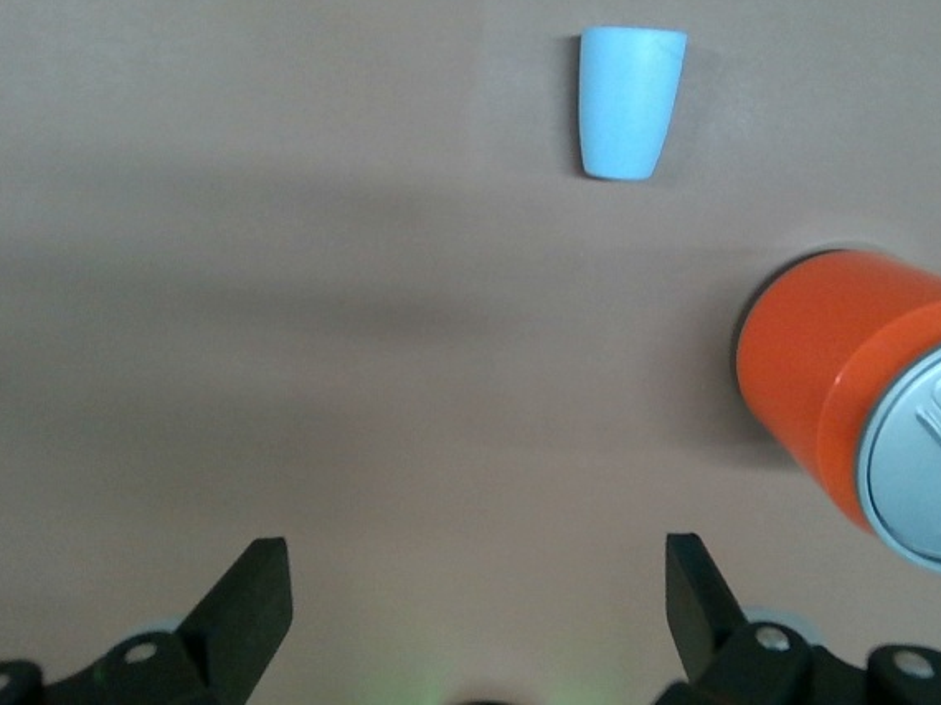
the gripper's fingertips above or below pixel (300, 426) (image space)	below
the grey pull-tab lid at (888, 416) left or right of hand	right
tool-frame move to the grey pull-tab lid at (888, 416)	right 22.9 cm, down 2.6 cm and forward 20.5 cm
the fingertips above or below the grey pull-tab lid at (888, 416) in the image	below
